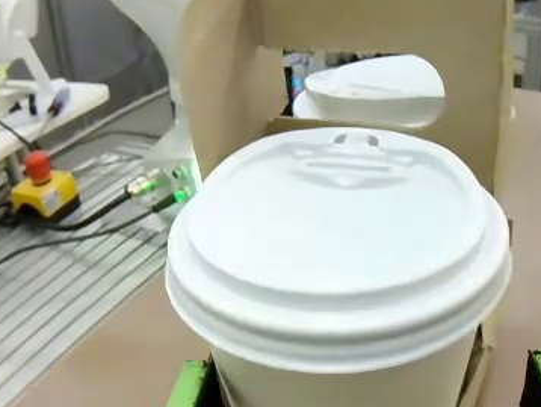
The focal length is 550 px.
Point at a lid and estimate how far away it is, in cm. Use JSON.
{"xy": [334, 251], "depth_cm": 11.0}
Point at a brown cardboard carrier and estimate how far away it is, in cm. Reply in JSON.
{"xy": [449, 17], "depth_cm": 15.1}
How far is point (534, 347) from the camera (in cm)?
31.6
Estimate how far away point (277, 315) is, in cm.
10.3
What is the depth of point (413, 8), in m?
0.153
